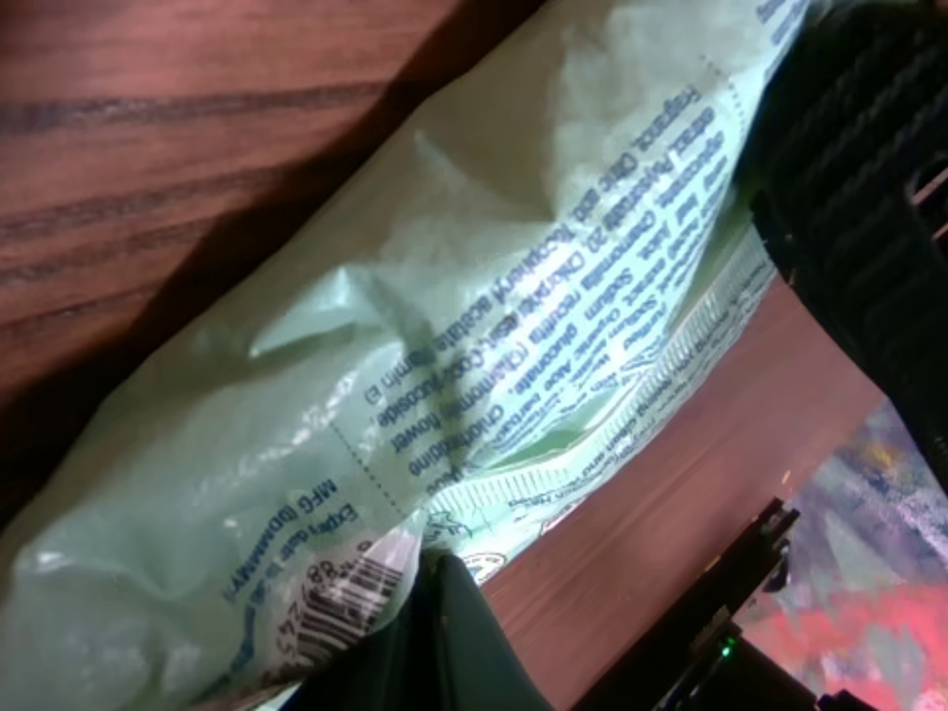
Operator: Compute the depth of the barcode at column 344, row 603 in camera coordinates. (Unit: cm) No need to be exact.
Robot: 6 centimetres.
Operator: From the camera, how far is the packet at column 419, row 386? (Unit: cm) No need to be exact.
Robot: 6 centimetres.
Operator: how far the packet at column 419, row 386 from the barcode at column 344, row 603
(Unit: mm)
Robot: 24 millimetres.
